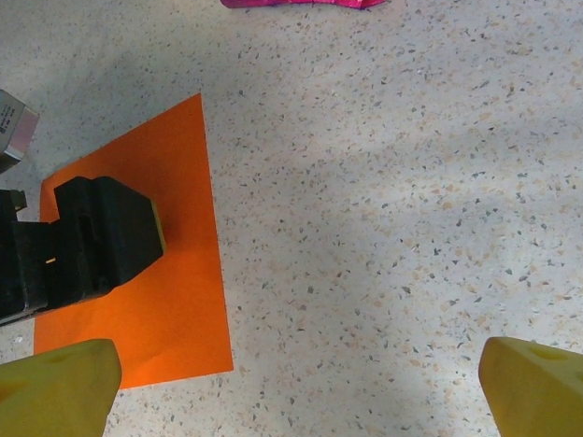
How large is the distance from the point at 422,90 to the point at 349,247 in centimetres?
9.2

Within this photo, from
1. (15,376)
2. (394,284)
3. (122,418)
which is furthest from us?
(122,418)

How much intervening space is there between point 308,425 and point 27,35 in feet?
1.70

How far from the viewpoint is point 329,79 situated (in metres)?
0.22

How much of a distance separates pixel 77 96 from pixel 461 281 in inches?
14.57

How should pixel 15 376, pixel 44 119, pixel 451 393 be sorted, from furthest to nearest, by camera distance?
pixel 44 119
pixel 451 393
pixel 15 376

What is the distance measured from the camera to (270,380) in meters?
0.20

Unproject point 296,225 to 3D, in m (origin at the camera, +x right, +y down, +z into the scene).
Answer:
(0.003, 0.004, 0.210)

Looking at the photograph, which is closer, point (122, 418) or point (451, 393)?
point (451, 393)

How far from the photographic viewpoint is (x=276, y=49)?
0.812ft

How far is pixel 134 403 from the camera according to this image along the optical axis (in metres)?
0.23

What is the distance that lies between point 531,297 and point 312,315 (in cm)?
10.1

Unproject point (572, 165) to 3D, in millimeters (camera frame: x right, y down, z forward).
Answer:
(121, -23, 155)

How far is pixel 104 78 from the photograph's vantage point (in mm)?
336

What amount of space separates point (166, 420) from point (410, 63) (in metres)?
0.25

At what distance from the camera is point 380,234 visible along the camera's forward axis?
187 millimetres

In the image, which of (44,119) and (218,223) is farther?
(44,119)

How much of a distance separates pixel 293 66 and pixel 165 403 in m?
0.23

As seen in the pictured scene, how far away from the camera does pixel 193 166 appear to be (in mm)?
258

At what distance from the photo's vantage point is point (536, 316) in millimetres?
149

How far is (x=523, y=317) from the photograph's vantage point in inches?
5.94

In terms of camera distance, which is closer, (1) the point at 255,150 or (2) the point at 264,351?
(2) the point at 264,351

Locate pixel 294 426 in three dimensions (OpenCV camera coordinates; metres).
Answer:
(0.002, 0.106, 0.184)
